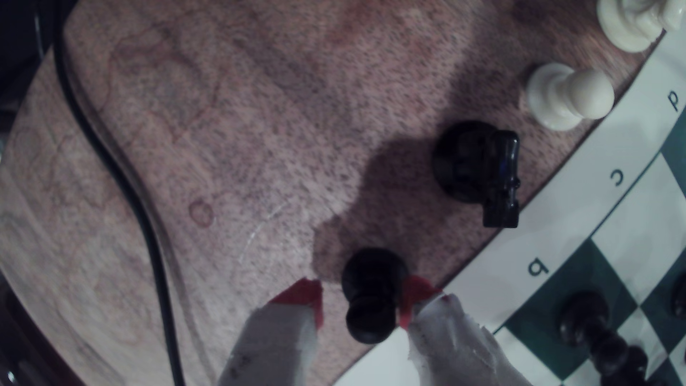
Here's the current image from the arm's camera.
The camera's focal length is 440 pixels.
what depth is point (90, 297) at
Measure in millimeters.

That's 133 millimeters.

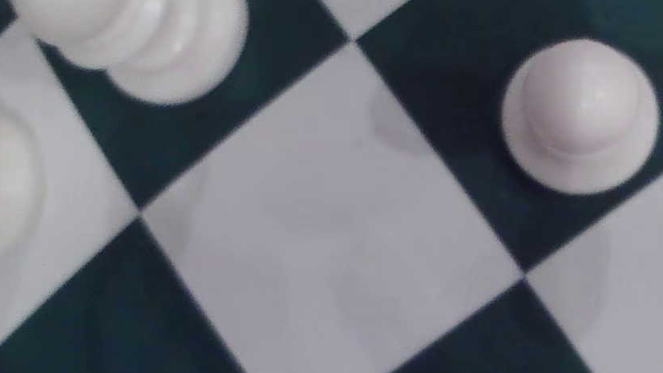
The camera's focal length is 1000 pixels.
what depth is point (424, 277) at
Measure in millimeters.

That's 127 millimeters.

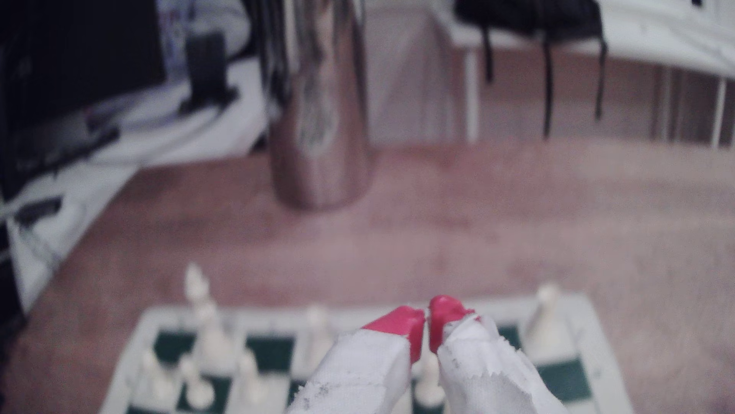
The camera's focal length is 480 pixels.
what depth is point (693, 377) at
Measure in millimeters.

That's 218 millimeters.

